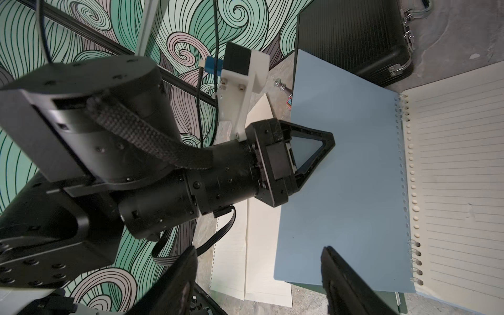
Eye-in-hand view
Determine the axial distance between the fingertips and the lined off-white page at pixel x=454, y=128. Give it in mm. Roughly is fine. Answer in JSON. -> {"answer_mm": 159}
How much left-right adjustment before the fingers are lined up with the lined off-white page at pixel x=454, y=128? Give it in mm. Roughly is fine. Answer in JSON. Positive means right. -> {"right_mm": 255}
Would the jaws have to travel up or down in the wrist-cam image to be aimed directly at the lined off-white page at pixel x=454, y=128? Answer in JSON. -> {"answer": "up"}
